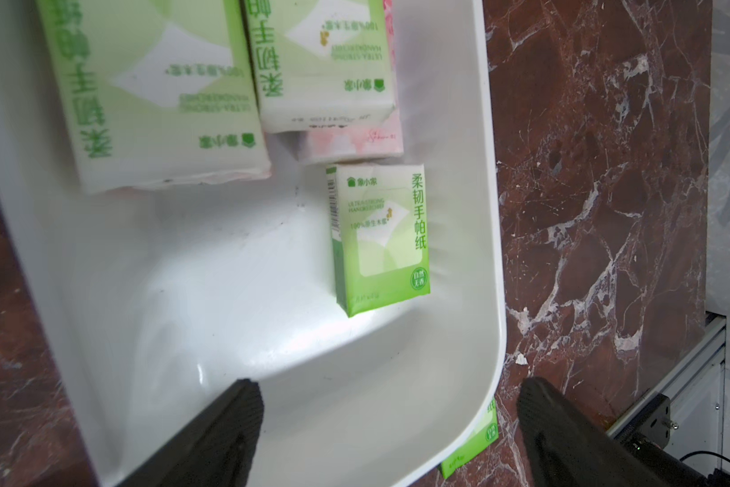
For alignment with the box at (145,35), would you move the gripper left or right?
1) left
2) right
1

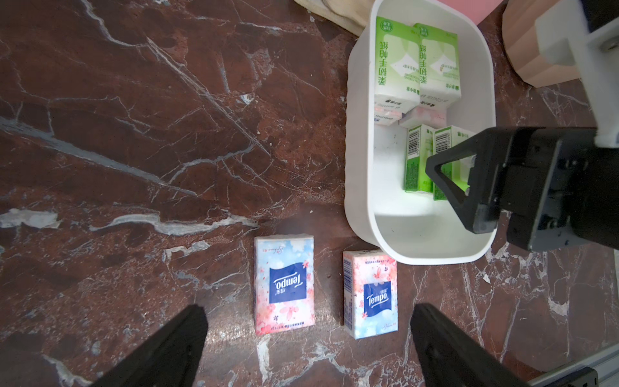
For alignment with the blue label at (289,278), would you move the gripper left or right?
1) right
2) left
2

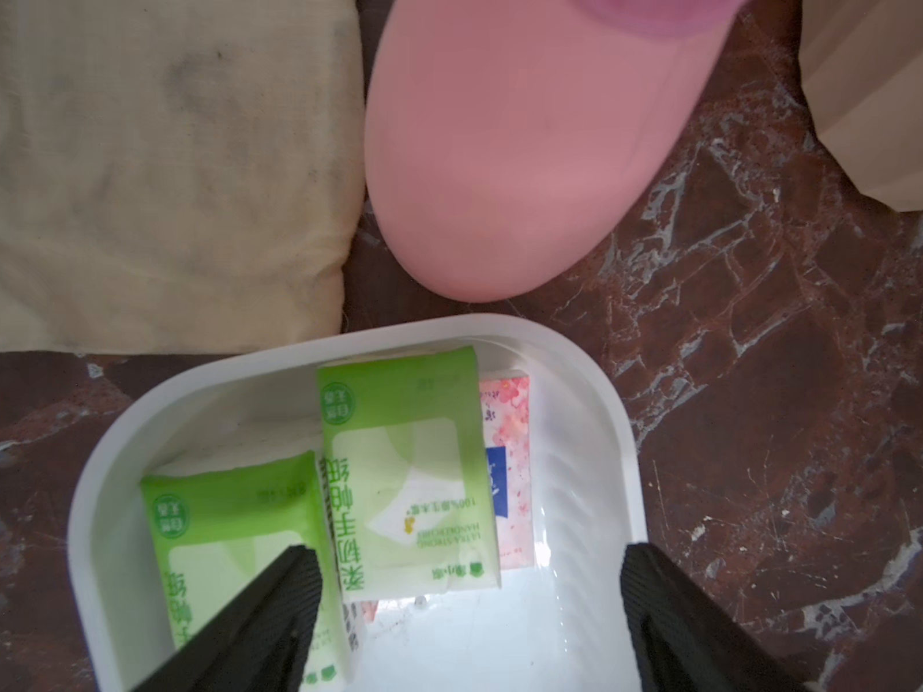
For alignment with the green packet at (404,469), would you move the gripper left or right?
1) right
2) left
2

